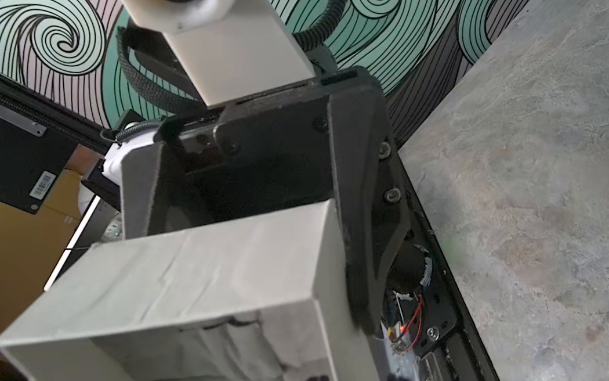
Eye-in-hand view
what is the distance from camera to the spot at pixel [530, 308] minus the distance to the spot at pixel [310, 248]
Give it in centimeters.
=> 27.8 centimeters
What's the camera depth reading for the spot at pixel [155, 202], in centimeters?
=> 15.0 centimeters
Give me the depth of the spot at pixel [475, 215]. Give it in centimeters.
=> 48.0 centimeters
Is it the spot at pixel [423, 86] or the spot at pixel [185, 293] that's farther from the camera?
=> the spot at pixel [423, 86]
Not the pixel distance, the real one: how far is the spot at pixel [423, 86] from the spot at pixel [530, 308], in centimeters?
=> 44.8 centimeters
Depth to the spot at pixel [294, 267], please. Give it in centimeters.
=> 8.8 centimeters
